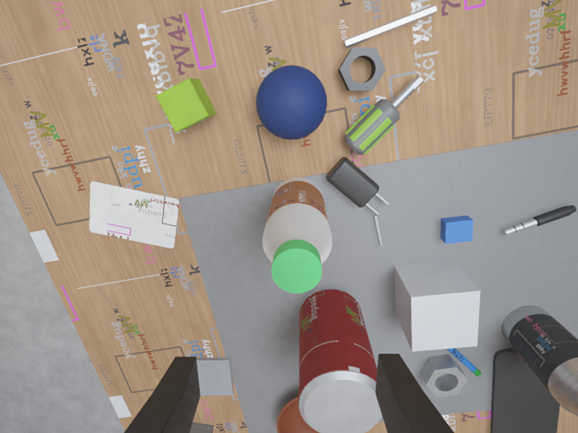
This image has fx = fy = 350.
the ball at (291, 102) observed depth - 10.0 in
more distant of the can at (335, 365) / the bottle at (297, 235) - the can
foreground pick, the block at (186, 104) vs the point at (110, 250) - the block at (186, 104)
more distant: the screwdriver at (378, 120) or the point at (129, 402) - the point at (129, 402)
camera-to-plug at (353, 183) distance - 12.3 in
